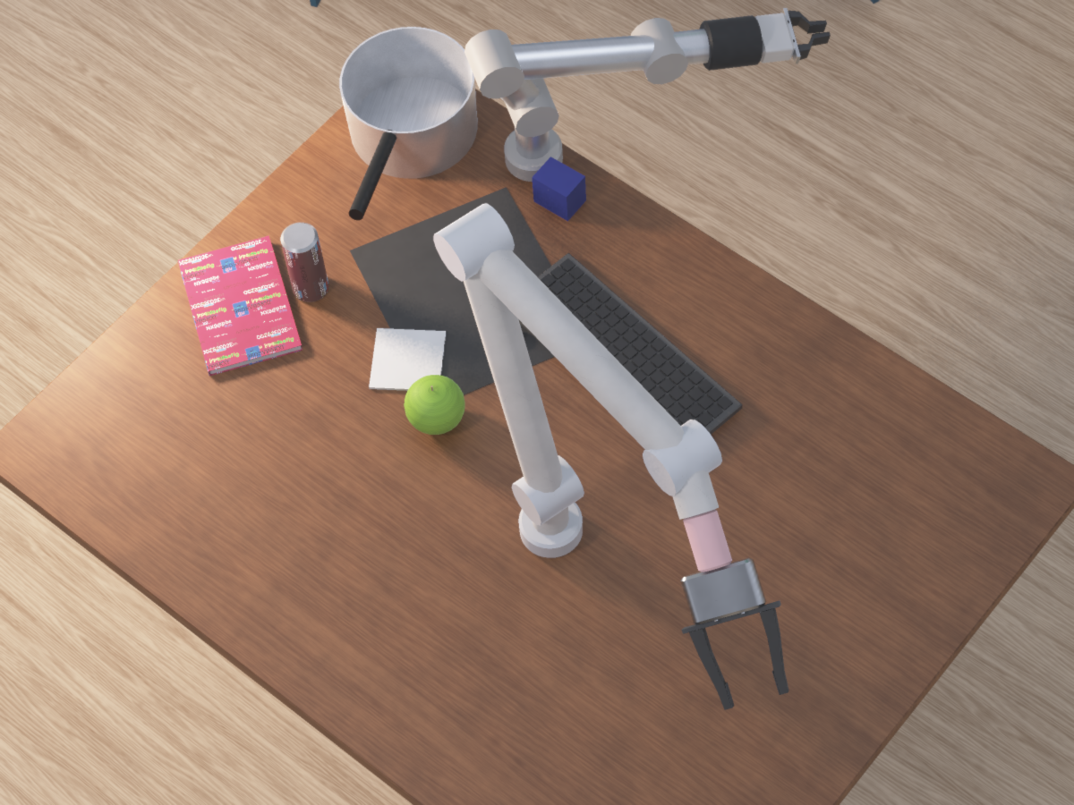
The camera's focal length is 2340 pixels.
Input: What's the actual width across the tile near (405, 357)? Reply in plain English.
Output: The real-world width of the tile near (405, 357) is close to 0.10 meters.
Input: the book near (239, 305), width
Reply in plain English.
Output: The width across the book near (239, 305) works out to 0.14 meters.
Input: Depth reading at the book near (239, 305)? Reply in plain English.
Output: In this image, the depth of the book near (239, 305) is roughly 3.39 meters.
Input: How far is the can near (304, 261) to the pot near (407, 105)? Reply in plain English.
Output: Measured point to point, the can near (304, 261) and the pot near (407, 105) are 0.39 meters apart.
